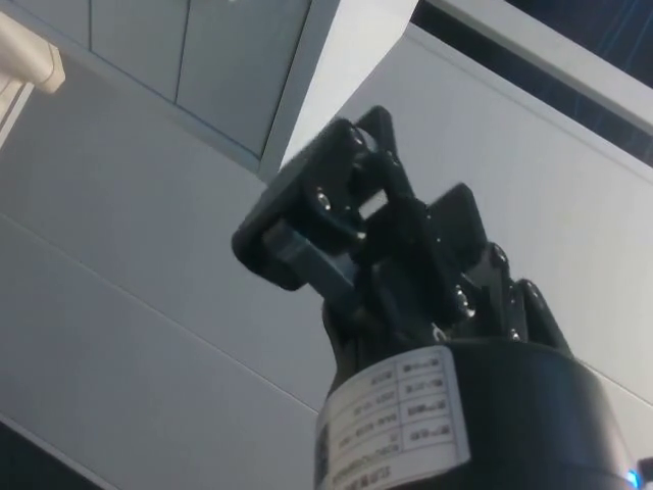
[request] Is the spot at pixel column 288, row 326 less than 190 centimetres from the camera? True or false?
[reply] true
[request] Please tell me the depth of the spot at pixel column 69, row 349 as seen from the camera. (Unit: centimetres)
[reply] 141
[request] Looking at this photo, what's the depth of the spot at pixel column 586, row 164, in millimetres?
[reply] 1275
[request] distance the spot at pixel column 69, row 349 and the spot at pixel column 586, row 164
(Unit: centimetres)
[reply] 118
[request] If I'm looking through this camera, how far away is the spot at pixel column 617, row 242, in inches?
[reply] 50
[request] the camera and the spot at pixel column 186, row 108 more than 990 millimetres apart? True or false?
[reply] false
